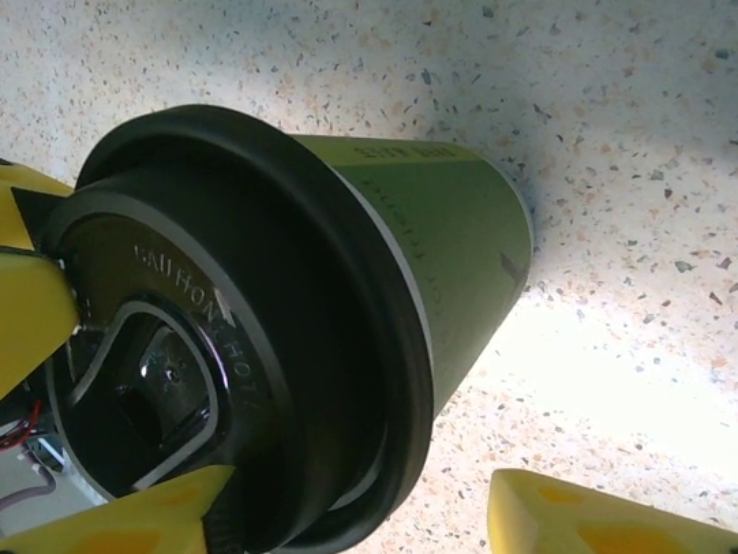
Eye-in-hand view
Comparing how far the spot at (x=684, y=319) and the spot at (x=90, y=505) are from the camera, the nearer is the spot at (x=684, y=319).
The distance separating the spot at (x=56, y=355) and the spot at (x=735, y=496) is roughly seven inches.
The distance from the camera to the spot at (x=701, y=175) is six inches.
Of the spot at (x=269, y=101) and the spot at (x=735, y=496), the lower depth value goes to the spot at (x=735, y=496).
